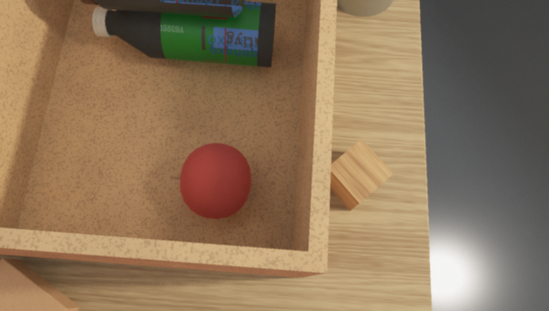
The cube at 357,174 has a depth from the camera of 41.0 centimetres.
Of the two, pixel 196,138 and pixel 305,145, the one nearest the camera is pixel 305,145.
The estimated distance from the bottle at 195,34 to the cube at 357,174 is 21.3 centimetres.
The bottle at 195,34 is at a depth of 43.1 centimetres.
